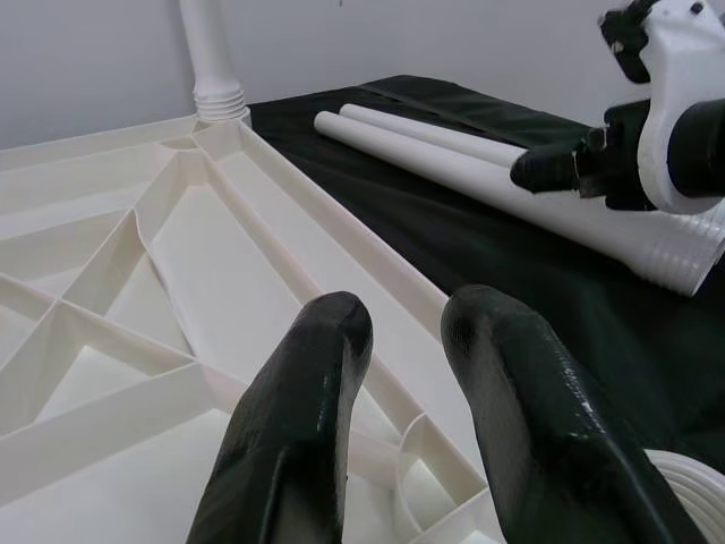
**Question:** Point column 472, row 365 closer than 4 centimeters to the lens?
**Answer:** no

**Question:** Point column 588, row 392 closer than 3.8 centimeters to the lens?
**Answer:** no

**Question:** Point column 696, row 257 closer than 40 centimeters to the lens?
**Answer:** yes

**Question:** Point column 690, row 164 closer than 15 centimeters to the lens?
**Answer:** no

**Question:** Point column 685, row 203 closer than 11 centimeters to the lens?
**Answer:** no

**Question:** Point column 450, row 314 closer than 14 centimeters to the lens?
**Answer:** yes

